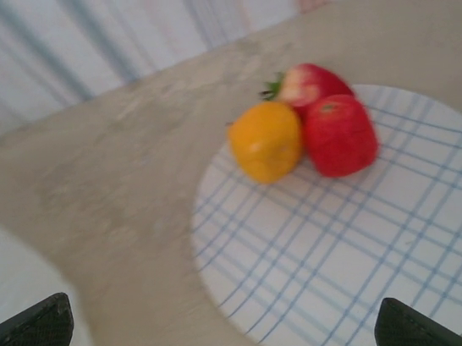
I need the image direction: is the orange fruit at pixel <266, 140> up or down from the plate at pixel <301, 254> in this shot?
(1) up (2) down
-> 1
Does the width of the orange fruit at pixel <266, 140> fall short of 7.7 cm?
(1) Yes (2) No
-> 1
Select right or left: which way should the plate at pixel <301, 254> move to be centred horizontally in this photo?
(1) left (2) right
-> 1
